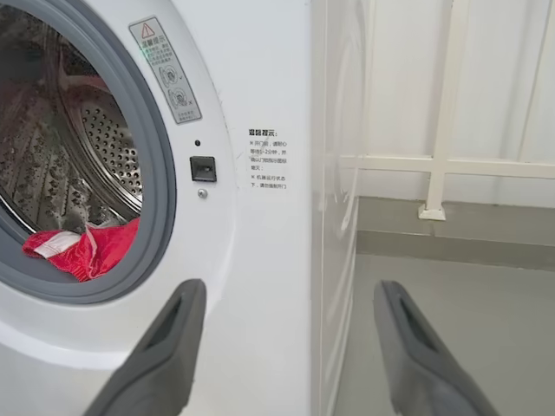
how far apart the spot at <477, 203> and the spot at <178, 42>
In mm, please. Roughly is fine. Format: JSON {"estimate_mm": 1159}
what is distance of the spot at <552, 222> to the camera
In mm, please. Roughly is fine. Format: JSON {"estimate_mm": 1149}
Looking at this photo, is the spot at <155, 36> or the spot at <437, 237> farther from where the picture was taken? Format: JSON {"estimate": "spot at <437, 237>"}
